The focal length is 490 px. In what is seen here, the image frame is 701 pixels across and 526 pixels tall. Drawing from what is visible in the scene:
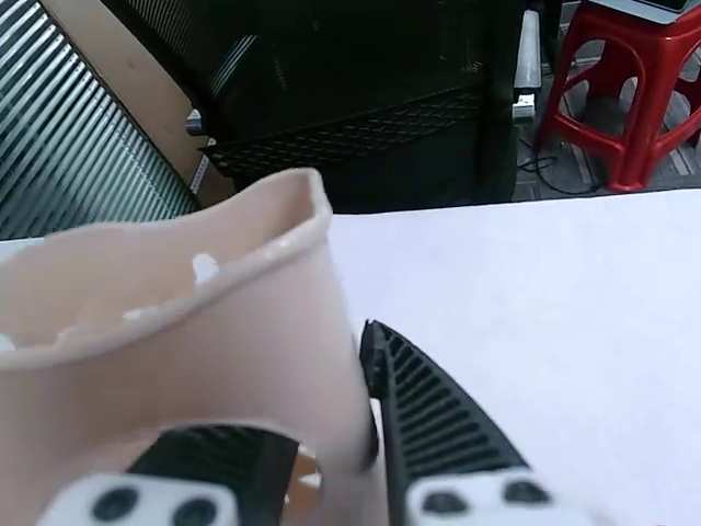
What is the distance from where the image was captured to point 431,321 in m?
0.37

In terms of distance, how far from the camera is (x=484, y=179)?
0.71m

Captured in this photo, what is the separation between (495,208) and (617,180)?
928mm

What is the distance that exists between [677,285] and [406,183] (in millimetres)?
417

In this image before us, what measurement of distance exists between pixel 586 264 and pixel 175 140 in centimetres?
101.3

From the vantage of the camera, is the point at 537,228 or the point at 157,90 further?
the point at 157,90

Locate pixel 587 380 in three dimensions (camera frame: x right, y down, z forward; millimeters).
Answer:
(145, 75, 317)

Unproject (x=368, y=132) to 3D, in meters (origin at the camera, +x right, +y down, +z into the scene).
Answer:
(0.010, -0.172, 0.648)

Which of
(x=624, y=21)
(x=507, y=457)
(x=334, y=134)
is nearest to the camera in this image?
(x=507, y=457)

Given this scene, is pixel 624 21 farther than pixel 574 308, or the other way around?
pixel 624 21

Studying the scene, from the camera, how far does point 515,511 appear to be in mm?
74

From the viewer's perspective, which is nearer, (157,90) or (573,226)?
(573,226)

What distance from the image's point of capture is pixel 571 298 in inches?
13.92

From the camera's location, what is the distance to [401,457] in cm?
8.9

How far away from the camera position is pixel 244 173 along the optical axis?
2.287 feet

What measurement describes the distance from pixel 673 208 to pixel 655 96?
2.632ft

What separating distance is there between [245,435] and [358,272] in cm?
31.7

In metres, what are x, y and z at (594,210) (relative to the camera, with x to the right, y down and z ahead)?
(0.185, -0.042, 0.394)

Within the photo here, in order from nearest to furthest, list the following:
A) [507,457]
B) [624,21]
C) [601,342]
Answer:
[507,457] < [601,342] < [624,21]

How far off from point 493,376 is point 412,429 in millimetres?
253

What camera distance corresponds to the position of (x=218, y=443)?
91 millimetres

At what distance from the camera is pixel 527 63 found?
0.60 meters

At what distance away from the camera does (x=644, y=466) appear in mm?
282
